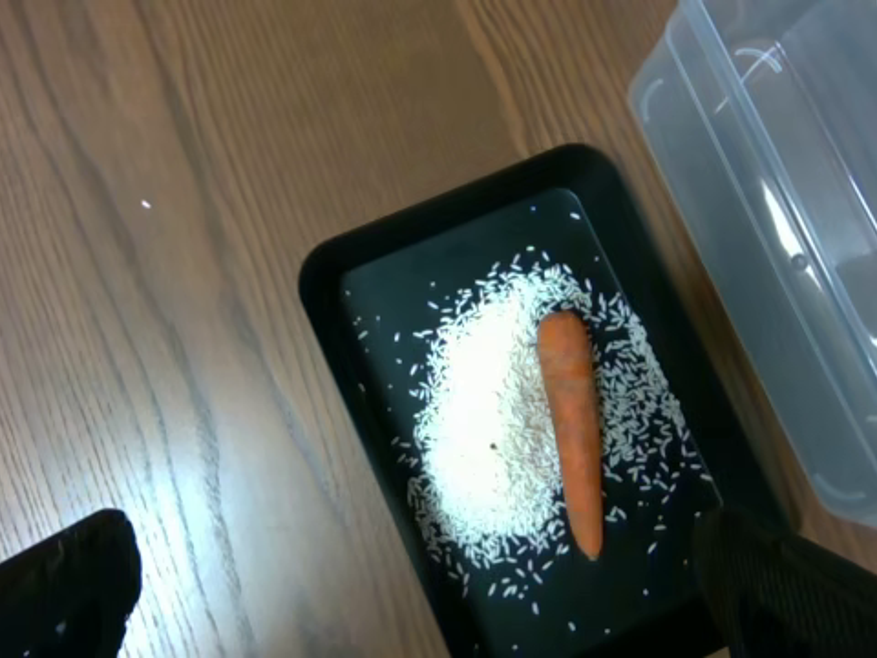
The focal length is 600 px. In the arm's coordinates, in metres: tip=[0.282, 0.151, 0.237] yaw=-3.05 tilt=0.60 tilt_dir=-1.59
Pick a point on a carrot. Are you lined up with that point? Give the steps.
Carrot: pixel (565, 346)
Going straight down, the gripper lands at: (379, 450)
Offset right in the picture ≈ 0.100 m
Offset up in the picture ≈ 0.058 m
Picture right, in the arm's axes = (cos(yaw), sin(yaw)) = (cos(-3.05), sin(-3.05)) = (-0.996, -0.091)
Picture up, in the arm's axes = (-sin(yaw), cos(yaw)) = (0.091, -0.996)
Move = offset right · picture right + offset up · picture up = 0.100 · (-0.996, -0.091) + 0.058 · (0.091, -0.996) = (-0.094, -0.067) m
Target = tip + move = (0.282, 0.151) + (-0.094, -0.067) = (0.188, 0.084) m
Length of the move = √((-0.094)² + (-0.067)²) = 0.115 m
Lined up (within 0.02 m)? 0.115 ≥ 0.02, so no
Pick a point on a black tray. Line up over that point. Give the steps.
Black tray: pixel (415, 256)
Going straight down, the gripper lands at: (379, 450)
Offset right in the picture ≈ 0.019 m
Offset up in the picture ≈ 0.114 m
Picture right, in the arm's axes = (cos(yaw), sin(yaw)) = (cos(-3.05), sin(-3.05)) = (-0.996, -0.091)
Picture up, in the arm's axes = (-sin(yaw), cos(yaw)) = (0.091, -0.996)
Move = offset right · picture right + offset up · picture up = 0.019 · (-0.996, -0.091) + 0.114 · (0.091, -0.996) = (-0.009, -0.115) m
Target = tip + move = (0.282, 0.151) + (-0.009, -0.115) = (0.273, 0.036) m
Length of the move = √((-0.009)² + (-0.115)²) = 0.115 m
Already lined up (within 0.02 m)? 0.115 ≥ 0.02, so no
